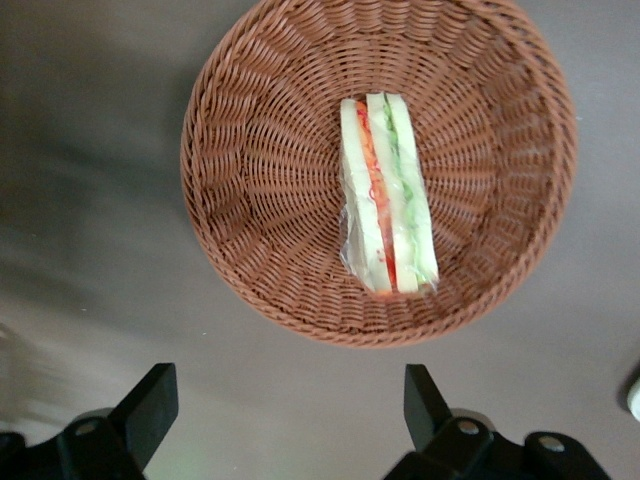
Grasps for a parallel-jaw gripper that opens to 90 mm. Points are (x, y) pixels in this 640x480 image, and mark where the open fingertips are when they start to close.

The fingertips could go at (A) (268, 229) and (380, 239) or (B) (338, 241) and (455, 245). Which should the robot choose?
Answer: B

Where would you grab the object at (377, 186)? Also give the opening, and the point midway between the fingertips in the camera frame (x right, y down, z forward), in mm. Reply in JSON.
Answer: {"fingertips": [[331, 208], [450, 199]], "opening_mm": 82, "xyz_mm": [47, -29, 268]}

